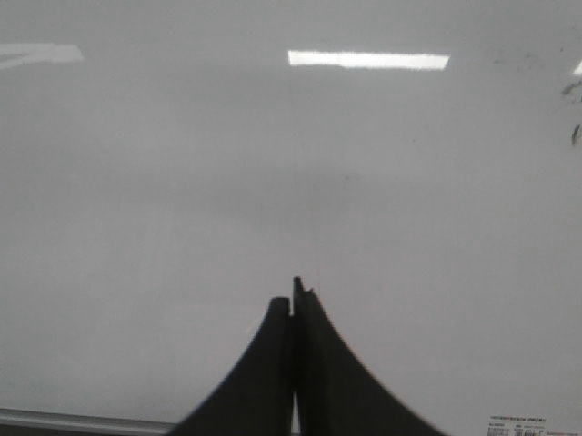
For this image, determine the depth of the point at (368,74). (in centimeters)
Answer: 32 cm.
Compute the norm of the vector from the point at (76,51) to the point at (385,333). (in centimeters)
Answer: 33 cm.
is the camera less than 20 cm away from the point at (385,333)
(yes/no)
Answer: No.
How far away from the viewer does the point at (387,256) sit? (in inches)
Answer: 14 in.
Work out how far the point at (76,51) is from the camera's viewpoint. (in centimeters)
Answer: 33 cm.
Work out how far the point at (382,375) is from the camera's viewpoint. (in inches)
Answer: 15 in.
